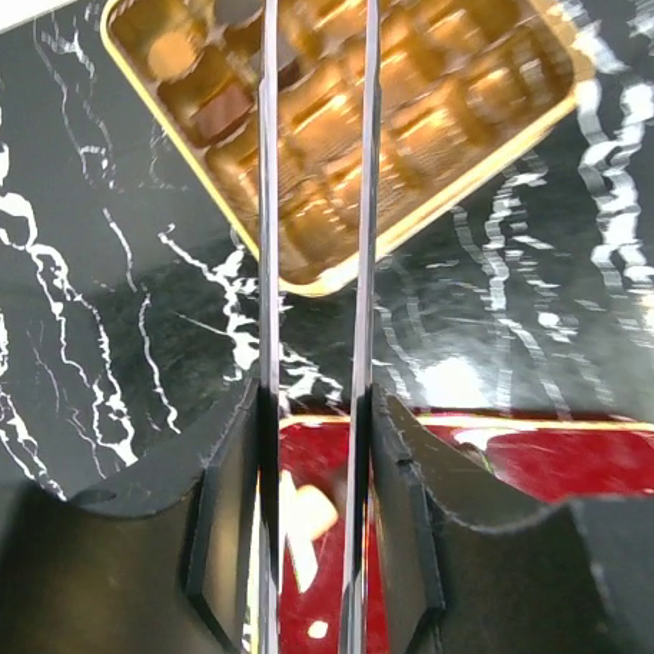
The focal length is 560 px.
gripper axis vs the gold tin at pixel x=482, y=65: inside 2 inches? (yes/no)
no
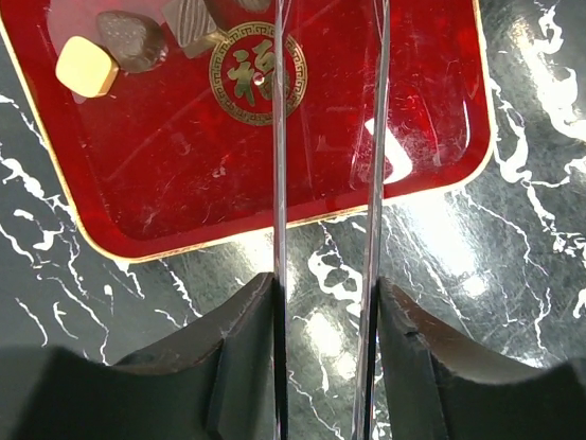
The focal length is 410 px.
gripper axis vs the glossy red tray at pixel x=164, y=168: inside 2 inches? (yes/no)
no
